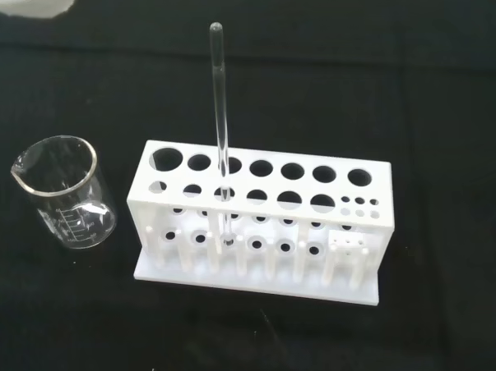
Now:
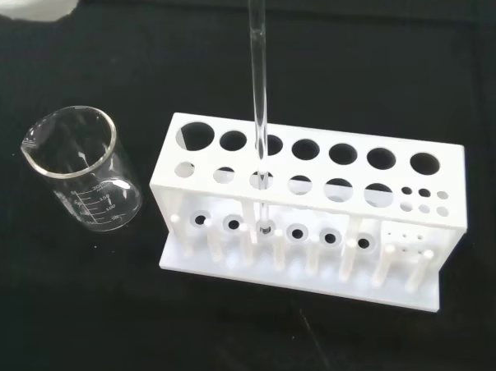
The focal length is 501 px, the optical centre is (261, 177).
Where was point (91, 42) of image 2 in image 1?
[67, 84]
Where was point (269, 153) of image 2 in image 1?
[230, 172]
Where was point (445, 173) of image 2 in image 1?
[375, 184]
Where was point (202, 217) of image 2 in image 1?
[172, 234]
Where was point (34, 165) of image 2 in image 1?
[22, 184]
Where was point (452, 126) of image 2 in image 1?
[386, 151]
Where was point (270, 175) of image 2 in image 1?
[231, 190]
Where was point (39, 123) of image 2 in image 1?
[26, 151]
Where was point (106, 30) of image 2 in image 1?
[81, 73]
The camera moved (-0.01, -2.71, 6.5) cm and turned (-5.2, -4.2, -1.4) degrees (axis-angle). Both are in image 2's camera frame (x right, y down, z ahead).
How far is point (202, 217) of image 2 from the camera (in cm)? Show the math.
Same point in image 1: (172, 234)
Lens distortion: small
Corrected for the turn = (172, 234) rotated by (5.2, 4.2, 1.4) degrees = (209, 186)
Disparity in y = 186 - 217 = -31 px
Pixels from centre = 186 - 177 = 9 px
Depth = (focal length * move down - pixels from centre * move ahead) / disparity = (501 * (-2.71) - 9 * 6.5) / (-31) = (-1357.71 - 58.5) / (-31) = -1416.21 / (-31) = 45.7 cm
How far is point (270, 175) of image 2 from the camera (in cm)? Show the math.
Same point in image 1: (231, 190)
Lens distortion: small
Corrected for the turn = (231, 190) rotated by (5.2, 4.2, 1.4) degrees = (268, 144)
Disparity in y = 144 - 175 = -31 px
Pixels from centre = 144 - 177 = -33 px
Depth = (focal length * move down - pixels from centre * move ahead) / disparity = (501 * (-2.71) - (-33) * 6.5) / (-31) = (-1357.71 - (-214.5)) / (-31) = -1143.21 / (-31) = 36.9 cm
